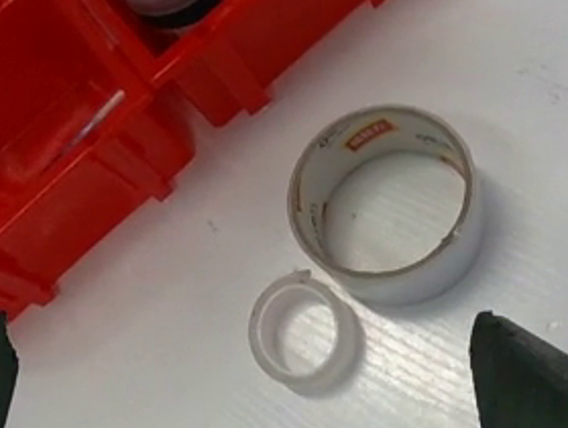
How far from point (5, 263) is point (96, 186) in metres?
0.061

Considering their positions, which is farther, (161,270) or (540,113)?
(161,270)

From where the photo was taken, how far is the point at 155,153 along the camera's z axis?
0.417m

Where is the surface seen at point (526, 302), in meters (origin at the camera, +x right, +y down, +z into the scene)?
(0.109, 0.040, 0.362)

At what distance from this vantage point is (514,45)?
0.405 metres

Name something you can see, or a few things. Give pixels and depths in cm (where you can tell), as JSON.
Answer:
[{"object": "large ring", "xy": [406, 282]}, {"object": "small ring", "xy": [259, 335]}, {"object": "red tray", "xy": [212, 74], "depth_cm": 40.1}]

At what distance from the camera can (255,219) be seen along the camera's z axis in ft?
1.381

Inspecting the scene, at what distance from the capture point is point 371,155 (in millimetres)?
403

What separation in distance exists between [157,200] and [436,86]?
16.0 cm

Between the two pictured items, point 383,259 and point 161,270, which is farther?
point 161,270

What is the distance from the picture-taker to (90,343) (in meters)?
0.429

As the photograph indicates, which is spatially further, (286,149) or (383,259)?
(286,149)

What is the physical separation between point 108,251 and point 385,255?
156 millimetres

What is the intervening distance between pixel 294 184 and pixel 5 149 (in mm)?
212

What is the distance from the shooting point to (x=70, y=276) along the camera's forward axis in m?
0.447

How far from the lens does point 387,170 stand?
40.5cm

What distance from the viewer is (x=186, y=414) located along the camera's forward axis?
397 millimetres

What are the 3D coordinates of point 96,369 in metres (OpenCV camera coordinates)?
(-0.100, 0.083, 0.422)
